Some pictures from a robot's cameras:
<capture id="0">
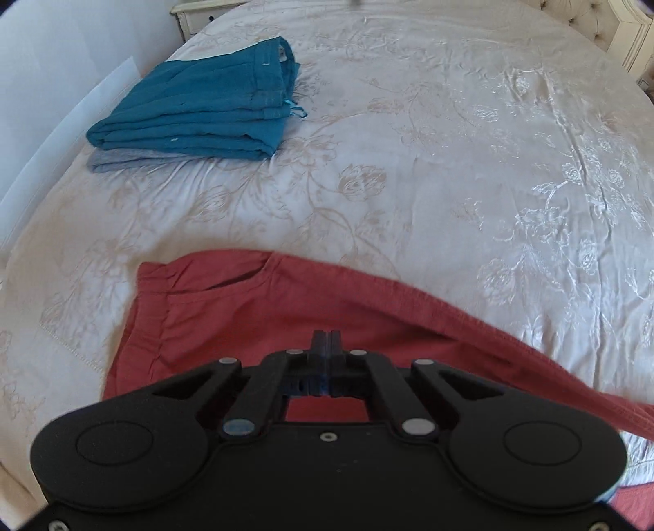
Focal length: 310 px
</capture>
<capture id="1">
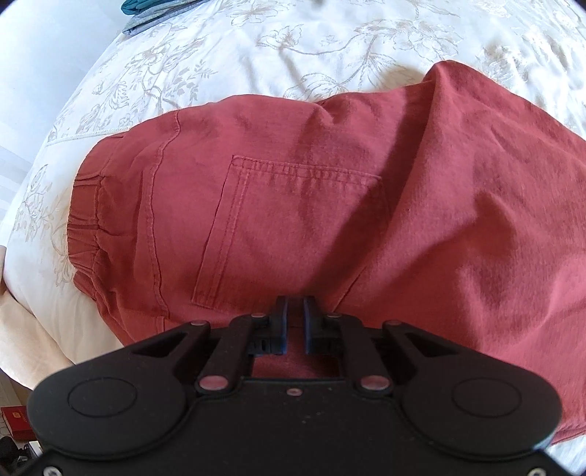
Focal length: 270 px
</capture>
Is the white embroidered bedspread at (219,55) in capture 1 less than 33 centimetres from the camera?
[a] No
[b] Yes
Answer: [b] Yes
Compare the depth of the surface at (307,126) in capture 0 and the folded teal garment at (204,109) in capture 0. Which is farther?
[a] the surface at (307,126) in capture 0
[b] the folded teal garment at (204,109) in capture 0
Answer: [a] the surface at (307,126) in capture 0
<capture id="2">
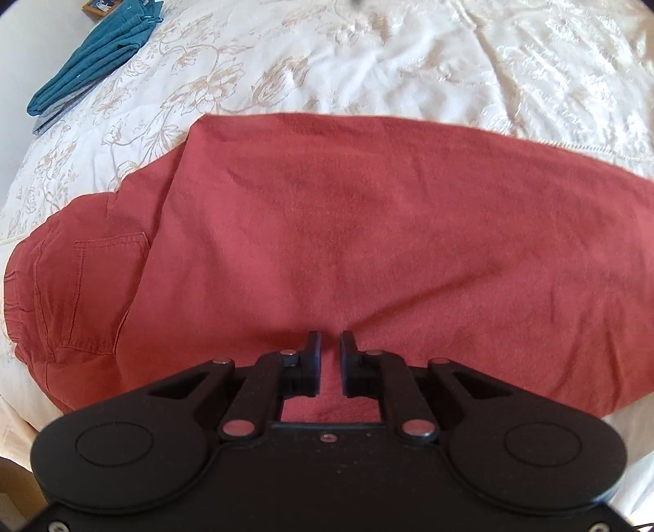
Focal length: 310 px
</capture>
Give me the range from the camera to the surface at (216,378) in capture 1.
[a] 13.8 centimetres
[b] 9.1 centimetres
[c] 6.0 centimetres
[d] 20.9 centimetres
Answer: [c] 6.0 centimetres
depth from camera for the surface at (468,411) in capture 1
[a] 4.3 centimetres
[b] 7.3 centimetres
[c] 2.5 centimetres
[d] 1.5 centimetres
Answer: [a] 4.3 centimetres
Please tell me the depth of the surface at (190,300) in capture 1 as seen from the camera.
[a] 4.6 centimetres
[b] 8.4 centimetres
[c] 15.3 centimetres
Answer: [c] 15.3 centimetres
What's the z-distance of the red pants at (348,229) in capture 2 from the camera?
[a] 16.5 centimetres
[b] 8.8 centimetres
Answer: [a] 16.5 centimetres
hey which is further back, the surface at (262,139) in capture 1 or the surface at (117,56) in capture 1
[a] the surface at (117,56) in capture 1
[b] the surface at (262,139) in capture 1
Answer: [a] the surface at (117,56) in capture 1
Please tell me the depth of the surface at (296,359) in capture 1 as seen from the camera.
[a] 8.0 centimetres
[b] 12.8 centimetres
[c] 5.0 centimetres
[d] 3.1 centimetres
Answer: [b] 12.8 centimetres
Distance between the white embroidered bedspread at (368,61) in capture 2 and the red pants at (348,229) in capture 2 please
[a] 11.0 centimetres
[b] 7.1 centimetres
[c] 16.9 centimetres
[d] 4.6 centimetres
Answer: [c] 16.9 centimetres
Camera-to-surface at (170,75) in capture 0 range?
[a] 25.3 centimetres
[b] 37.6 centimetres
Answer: [b] 37.6 centimetres
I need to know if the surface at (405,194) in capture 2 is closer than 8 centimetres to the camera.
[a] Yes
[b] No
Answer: [b] No
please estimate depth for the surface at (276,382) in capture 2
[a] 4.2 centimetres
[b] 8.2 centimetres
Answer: [b] 8.2 centimetres
